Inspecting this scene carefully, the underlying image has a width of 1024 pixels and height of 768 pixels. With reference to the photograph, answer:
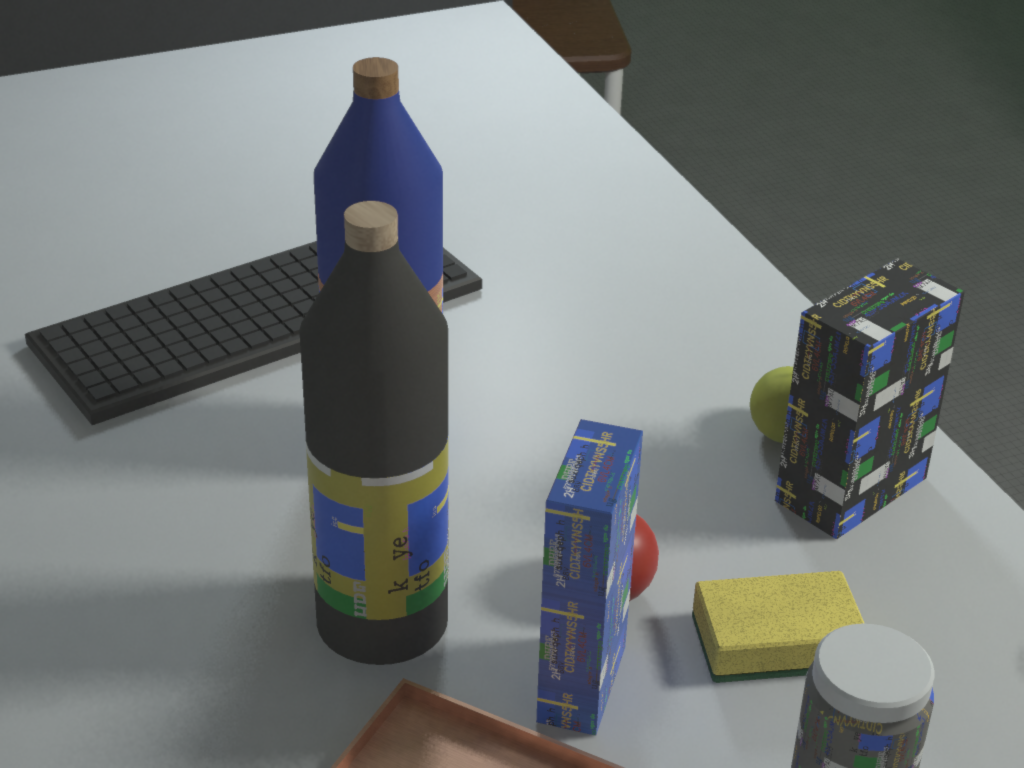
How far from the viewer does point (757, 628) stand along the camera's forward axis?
3.694 feet

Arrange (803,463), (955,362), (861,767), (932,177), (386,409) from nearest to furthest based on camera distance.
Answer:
(861,767)
(386,409)
(803,463)
(955,362)
(932,177)

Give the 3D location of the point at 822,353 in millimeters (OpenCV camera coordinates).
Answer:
(210, -21, 1184)

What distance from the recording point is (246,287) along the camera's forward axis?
1.472 metres

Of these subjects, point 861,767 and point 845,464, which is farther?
point 845,464

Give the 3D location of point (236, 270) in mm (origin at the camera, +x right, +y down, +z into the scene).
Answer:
(-234, -97, 1490)

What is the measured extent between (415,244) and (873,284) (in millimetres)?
318

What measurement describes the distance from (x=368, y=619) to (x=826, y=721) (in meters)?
0.315

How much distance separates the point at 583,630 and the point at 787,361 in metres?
0.458

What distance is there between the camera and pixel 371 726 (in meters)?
1.075

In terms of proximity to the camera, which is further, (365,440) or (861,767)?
(365,440)

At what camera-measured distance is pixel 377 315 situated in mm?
996

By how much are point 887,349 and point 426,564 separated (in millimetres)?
340

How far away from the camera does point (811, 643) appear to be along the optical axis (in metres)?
1.118

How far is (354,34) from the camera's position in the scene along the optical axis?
1921 mm

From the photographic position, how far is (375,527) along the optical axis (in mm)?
1067

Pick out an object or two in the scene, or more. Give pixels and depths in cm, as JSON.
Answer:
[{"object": "bottle", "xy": [377, 448], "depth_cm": 103.2}, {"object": "box", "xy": [587, 574], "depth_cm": 101.5}]

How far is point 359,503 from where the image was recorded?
3.470 feet
